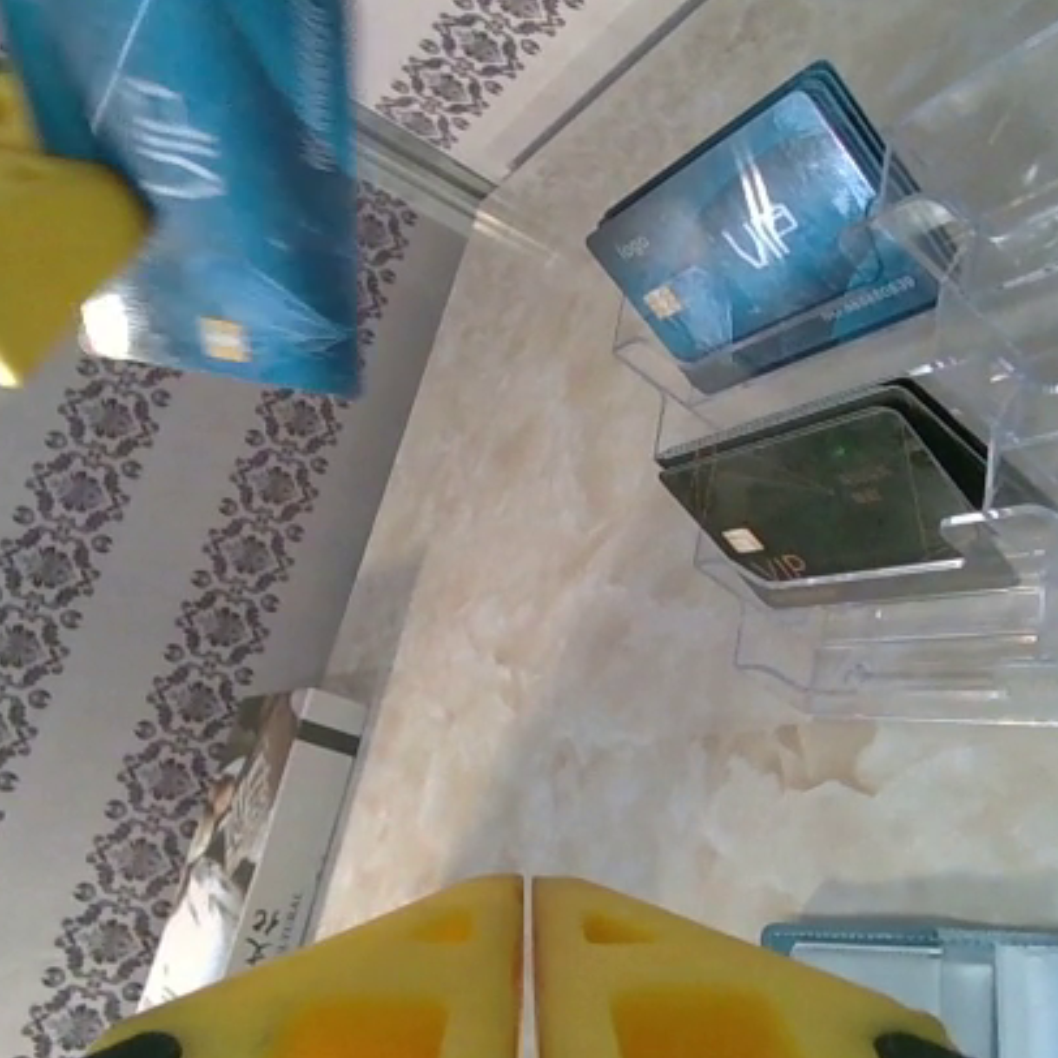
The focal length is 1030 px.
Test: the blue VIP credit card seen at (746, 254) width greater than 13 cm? Nope
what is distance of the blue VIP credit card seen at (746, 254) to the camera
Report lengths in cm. 24.9
